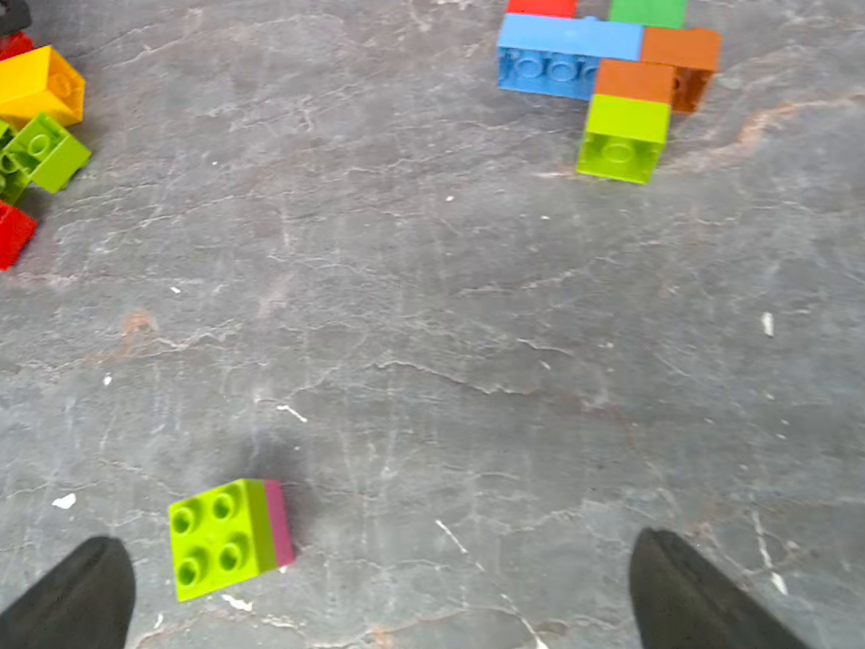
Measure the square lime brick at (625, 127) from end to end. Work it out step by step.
True size ~ 3.4 cm
Endpoints: (617, 178), (631, 99)
Size in pixels = sqrt((631 - 617)**2 + (178 - 99)**2) = 80 px
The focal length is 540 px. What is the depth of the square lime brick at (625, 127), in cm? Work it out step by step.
Distance = focal length * true size / size in pixels = 540 * 3.4 / 80 = 22.9 cm
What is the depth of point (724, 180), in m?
0.247
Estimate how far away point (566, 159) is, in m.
0.266
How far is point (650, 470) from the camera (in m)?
0.211
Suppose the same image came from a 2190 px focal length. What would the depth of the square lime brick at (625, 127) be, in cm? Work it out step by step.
Distance = focal length * true size / size in pixels = 2190 * 3.4 / 80 = 93.1 cm
